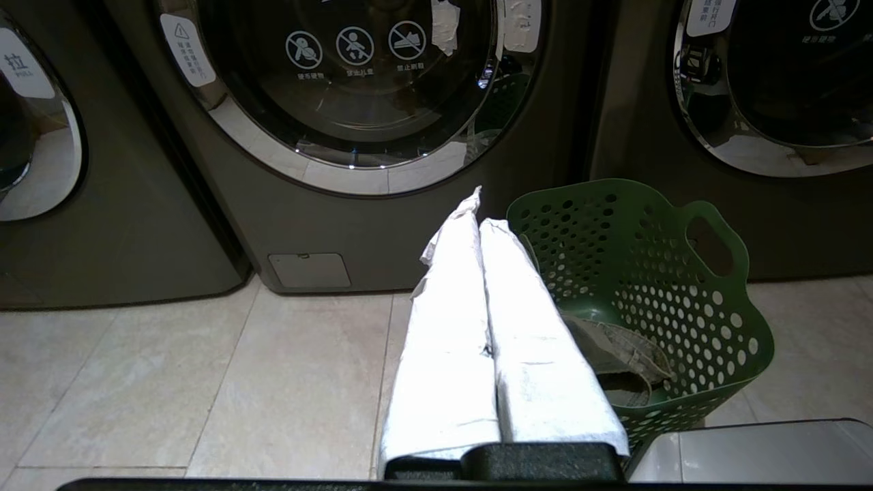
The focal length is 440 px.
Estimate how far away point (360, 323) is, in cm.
97.0
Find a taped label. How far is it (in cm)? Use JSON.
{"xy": [180, 31], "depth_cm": 60.6}
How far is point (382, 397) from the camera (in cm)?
84.6
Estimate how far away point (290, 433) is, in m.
0.810
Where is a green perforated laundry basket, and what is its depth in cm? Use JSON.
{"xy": [625, 273], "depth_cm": 84.4}
